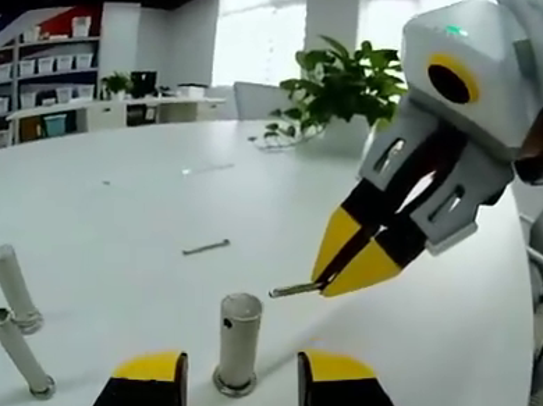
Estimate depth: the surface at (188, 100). The camera is 307.9 cm from the surface at (188, 100).
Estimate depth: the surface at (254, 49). The camera is 353.8 cm from the surface at (254, 49).
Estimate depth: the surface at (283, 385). The camera is 15.3 cm from the surface at (283, 385).
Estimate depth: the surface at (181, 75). The camera is 483.2 cm from the surface at (181, 75).
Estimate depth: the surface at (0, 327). The camera is 8.2 cm from the surface at (0, 327).
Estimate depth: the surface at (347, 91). The camera is 76.1 cm from the surface at (347, 91).
